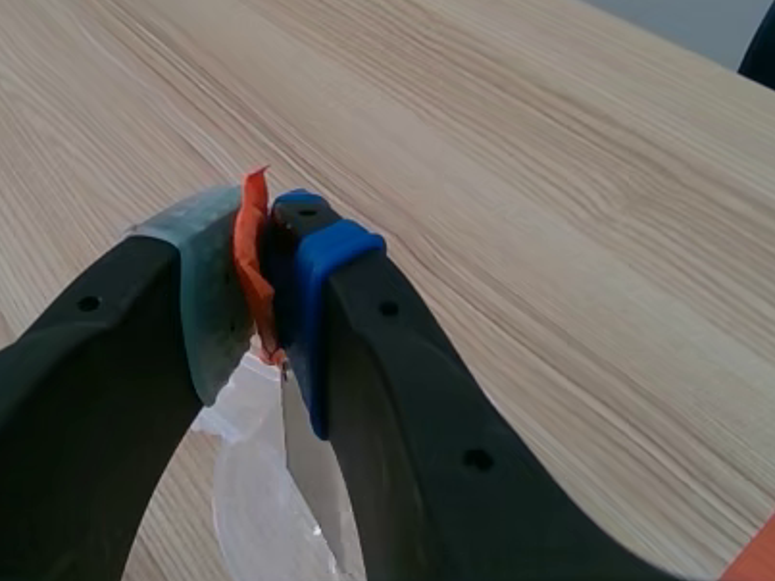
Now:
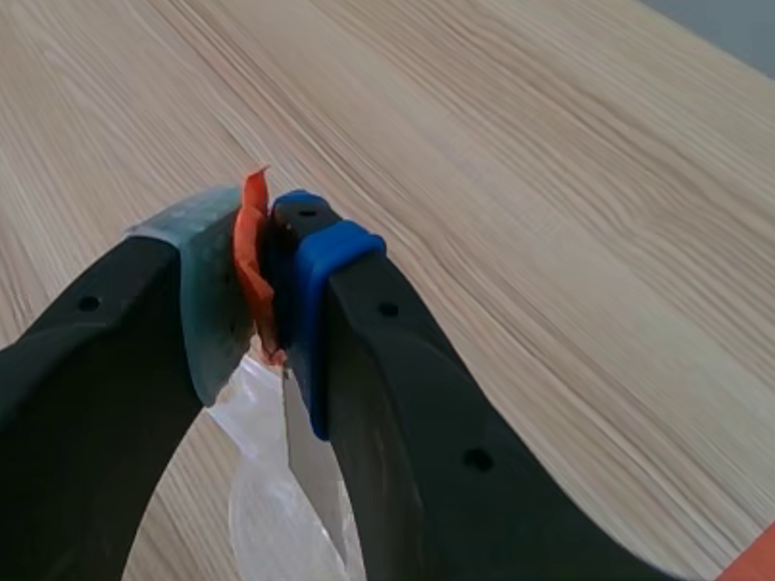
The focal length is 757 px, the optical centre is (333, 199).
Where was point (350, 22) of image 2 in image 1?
[312, 37]
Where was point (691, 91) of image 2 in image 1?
[654, 83]
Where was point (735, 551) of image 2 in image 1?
[752, 527]
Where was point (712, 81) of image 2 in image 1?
[674, 74]
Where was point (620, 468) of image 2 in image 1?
[622, 452]
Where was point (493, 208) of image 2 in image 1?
[468, 204]
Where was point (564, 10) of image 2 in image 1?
[523, 17]
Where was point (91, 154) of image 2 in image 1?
[48, 176]
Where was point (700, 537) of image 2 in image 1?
[714, 517]
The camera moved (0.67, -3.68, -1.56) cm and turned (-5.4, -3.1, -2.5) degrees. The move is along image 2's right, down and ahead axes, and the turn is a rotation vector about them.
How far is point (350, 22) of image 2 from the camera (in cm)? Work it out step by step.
Match in image 1: (312, 37)
Lens distortion: small
Corrected for the turn = (312, 37) rotated by (5.4, 3.1, 2.5) degrees = (362, -39)
Shift in y = -39 − 22 = -61 px
Pixels from centre = -39 − 199 = -238 px
Depth = (focal length × move down − pixels from centre × move ahead) ÷ shift = (757 × (-3.68) − (-238) × (-1.56)) ÷ (-61) = (-2785.76 − 371.28) ÷ (-61) = -3157.04 ÷ (-61) = 51.8 cm
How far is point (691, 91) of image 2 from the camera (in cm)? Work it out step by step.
Match in image 1: (654, 83)
Lens distortion: small
Corrected for the turn = (654, 83) rotated by (5.4, 3.1, 2.5) degrees = (717, 21)
Shift in y = 21 − 91 = -70 px
Pixels from centre = 21 − 199 = -178 px
Depth = (focal length × move down − pixels from centre × move ahead) ÷ shift = (757 × (-3.68) − (-178) × (-1.56)) ÷ (-70) = (-2785.76 − 277.68) ÷ (-70) = -3063.44 ÷ (-70) = 43.8 cm
